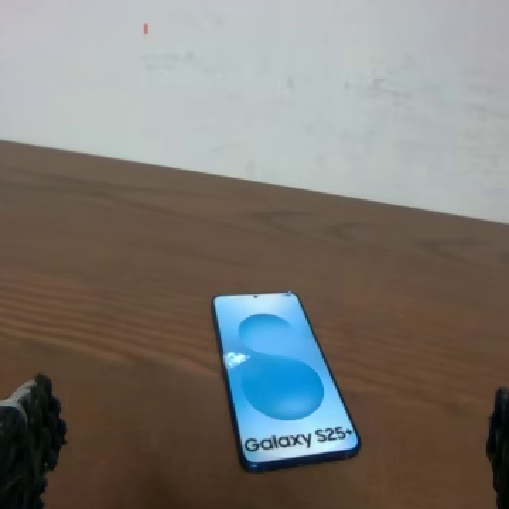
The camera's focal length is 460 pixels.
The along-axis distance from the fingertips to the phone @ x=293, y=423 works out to 14.0 cm.
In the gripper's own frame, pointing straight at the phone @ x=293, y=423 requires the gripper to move down.
